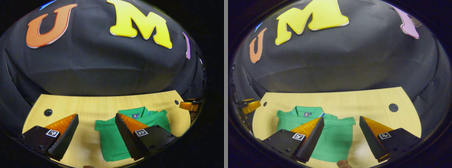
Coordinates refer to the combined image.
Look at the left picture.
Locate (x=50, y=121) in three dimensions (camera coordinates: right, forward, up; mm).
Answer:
(-280, 222, -205)

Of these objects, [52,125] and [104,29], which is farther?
[104,29]

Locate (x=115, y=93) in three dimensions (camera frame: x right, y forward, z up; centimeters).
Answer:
(1.8, 40.1, -6.1)

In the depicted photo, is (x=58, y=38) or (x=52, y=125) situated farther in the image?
(x=58, y=38)

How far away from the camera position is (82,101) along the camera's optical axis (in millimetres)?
364

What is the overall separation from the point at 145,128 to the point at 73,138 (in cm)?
28.9

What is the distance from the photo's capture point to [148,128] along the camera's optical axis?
0.074m

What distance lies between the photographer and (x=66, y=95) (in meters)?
0.373

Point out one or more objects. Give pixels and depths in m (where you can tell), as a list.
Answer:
- wooden table (89, 105): 0.351 m
- green shirt (113, 142)

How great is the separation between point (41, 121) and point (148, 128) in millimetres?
440

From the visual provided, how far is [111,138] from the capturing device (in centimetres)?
22.6

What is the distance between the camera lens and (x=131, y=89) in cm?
39.2

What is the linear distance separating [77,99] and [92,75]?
19.0 cm

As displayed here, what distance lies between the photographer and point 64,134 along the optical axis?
59 millimetres

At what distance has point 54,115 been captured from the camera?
0.254 metres

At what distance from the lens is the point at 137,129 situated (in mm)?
82

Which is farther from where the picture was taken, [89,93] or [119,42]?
[89,93]

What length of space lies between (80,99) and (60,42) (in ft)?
1.086
